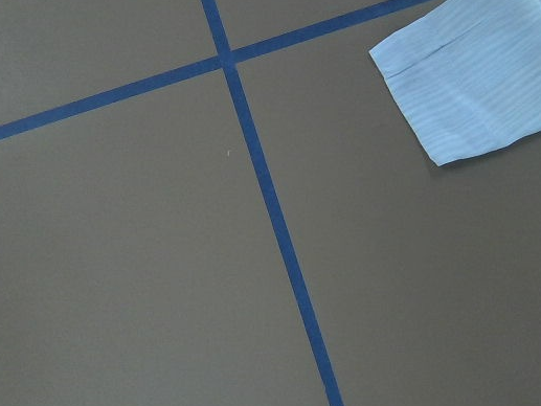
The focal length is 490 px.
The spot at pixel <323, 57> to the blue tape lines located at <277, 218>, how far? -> approximately 12.5 cm
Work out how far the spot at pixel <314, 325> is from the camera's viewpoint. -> approximately 36.5 cm
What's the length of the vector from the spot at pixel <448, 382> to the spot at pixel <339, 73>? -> approximately 24.3 cm
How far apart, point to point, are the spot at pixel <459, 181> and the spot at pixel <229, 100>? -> approximately 18.2 cm
